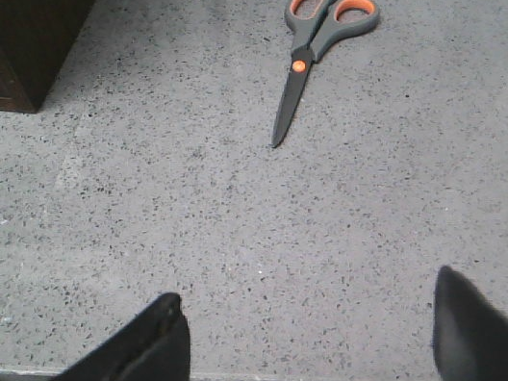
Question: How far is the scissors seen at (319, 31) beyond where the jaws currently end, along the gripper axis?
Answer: 320mm

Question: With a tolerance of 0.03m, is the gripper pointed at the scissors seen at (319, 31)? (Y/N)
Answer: N

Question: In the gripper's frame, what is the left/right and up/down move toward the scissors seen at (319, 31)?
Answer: 7mm to the right, then 59mm up

